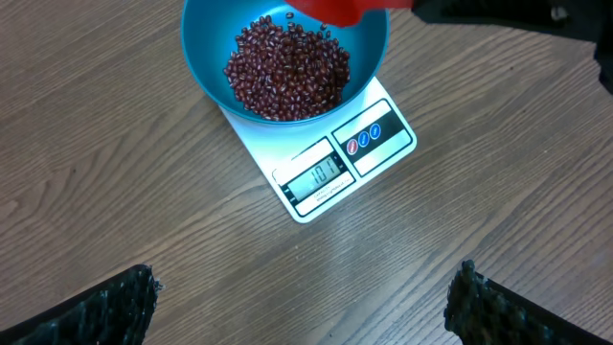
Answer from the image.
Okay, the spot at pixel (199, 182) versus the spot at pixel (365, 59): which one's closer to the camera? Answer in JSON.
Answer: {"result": "spot at pixel (365, 59)"}
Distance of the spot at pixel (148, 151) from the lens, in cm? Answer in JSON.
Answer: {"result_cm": 33.8}
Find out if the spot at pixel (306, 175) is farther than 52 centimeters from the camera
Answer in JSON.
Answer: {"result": false}
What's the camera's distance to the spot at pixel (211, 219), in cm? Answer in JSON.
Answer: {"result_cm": 32.7}
